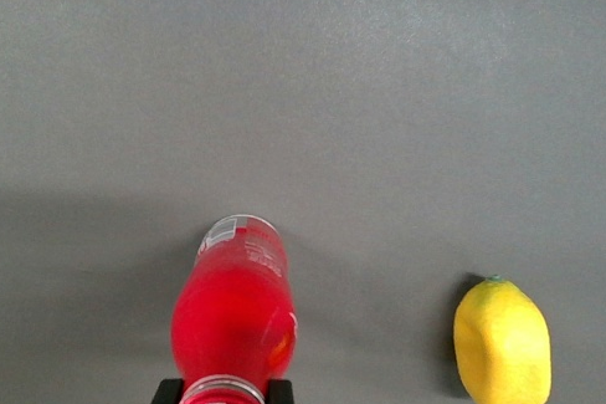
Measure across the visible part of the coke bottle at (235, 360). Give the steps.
Actual span ≈ 4.0 cm
Edges: (173, 354), (287, 365)
Apparent span = √((287 − 173)² + (365 − 354)²) = 115 px
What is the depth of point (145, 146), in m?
0.28
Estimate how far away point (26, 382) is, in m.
0.31
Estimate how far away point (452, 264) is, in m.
0.30
